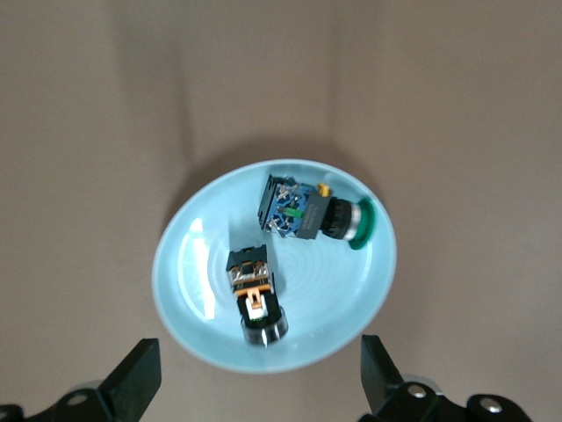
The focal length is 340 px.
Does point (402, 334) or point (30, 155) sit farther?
point (402, 334)

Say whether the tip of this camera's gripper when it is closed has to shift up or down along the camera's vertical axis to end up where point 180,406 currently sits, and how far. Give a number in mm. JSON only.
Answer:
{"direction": "down", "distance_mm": 118}

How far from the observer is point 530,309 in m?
0.36

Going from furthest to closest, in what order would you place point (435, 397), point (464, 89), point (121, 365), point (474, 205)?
point (474, 205) > point (464, 89) > point (121, 365) > point (435, 397)

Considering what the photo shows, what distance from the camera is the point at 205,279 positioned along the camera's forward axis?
0.872ft

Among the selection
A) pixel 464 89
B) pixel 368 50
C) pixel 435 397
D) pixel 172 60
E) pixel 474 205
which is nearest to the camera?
pixel 435 397

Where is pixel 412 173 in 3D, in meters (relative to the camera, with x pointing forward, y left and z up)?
(0.270, -0.102, 0.033)

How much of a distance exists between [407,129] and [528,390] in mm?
392

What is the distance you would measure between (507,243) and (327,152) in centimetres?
20.7

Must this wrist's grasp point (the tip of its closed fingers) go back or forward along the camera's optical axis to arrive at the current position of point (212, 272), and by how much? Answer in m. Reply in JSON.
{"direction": "forward", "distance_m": 0.101}

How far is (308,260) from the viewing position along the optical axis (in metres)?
0.28

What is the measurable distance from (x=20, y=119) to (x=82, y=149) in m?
0.04

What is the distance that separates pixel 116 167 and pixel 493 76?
0.28 meters

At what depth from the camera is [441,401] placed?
3.95 inches

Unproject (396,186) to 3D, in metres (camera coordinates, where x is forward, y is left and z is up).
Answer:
(0.271, -0.090, 0.022)

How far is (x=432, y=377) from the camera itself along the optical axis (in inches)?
14.73

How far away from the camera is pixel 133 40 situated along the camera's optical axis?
7.79 inches

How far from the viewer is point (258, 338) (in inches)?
9.75

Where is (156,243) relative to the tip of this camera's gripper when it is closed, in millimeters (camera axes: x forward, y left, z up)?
(86, 83, 41)

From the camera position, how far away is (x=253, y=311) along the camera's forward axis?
241 millimetres

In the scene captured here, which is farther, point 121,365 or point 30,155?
point 30,155

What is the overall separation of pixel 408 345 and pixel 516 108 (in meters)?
0.24

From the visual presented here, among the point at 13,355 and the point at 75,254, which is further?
the point at 13,355

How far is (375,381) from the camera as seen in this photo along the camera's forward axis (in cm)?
12.4

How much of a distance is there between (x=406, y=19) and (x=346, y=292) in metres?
0.21

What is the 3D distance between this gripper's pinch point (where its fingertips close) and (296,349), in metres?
0.15

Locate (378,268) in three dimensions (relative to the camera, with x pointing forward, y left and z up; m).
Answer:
(0.286, -0.079, -0.045)
